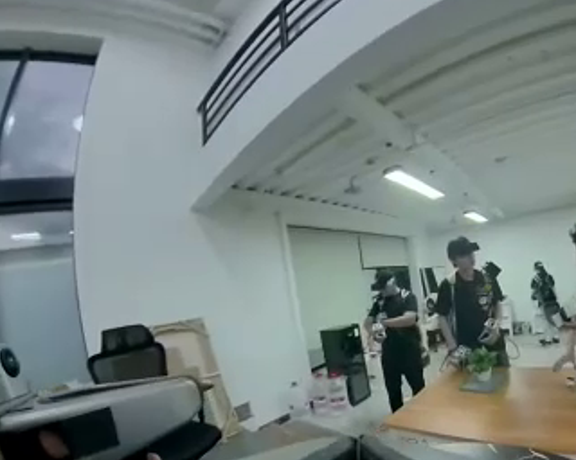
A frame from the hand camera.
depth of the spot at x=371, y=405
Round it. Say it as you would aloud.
Two hundred seventy-three centimetres.
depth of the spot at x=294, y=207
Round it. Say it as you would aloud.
Four hundred fourteen centimetres.
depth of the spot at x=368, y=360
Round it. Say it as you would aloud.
Three hundred fifty-eight centimetres.
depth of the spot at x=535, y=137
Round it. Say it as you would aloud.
Two hundred thirty-five centimetres.
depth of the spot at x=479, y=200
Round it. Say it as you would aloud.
Four hundred eleven centimetres.
